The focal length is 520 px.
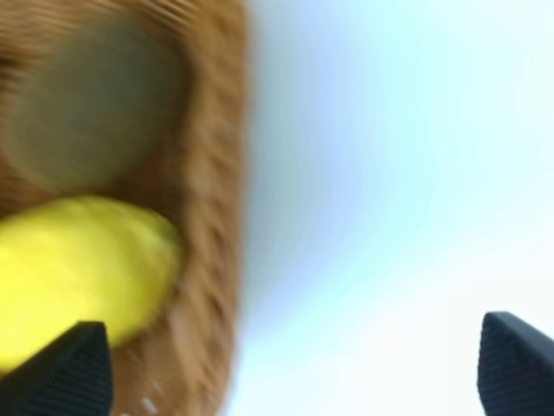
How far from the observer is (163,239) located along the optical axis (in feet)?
0.639

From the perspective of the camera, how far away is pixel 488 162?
0.261m

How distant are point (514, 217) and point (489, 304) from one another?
45 millimetres

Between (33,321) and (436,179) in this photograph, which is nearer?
(33,321)

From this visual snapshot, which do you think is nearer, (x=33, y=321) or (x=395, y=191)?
(x=33, y=321)

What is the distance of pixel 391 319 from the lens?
0.264 m

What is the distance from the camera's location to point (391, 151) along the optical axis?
0.852 ft

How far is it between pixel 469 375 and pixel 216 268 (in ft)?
0.486

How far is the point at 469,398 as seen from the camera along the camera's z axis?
0.267 meters

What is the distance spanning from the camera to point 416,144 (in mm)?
260

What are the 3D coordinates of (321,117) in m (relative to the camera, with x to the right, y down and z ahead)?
(0.023, -0.047, 0.259)

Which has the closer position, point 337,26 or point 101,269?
point 101,269

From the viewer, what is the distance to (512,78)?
25.9cm

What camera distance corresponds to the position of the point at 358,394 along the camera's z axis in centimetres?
26.7

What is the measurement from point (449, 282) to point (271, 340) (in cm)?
9.4

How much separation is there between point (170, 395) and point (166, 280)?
0.158 feet

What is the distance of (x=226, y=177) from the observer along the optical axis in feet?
0.695

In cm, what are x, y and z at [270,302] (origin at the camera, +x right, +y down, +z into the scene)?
(-0.3, 4.6, 26.3)

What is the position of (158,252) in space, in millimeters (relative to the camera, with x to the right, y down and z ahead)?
(-43, 15, 194)

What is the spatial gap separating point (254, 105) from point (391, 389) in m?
0.159

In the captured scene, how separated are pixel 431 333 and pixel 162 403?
0.136 meters
